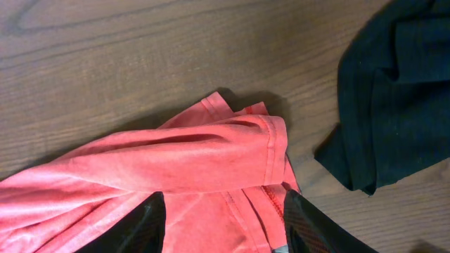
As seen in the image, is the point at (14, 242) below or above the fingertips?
below
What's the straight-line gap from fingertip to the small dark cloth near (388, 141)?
16.9 cm
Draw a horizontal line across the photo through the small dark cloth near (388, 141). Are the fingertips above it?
no
